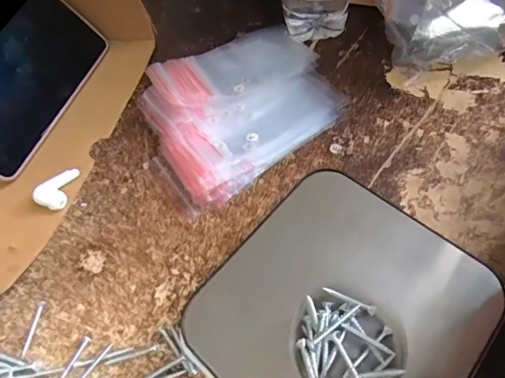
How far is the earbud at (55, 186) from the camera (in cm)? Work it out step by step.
Opposite edges: (72, 168), (54, 212)
Physical size ≈ 3.6 cm
Size in pixels = √((72 − 54)² + (212 − 168)²) = 48 px
Focal length ≈ 410 px
Depth = focal length × physical size / size in pixels = 410 × 3.6 / 48 = 30.8 cm
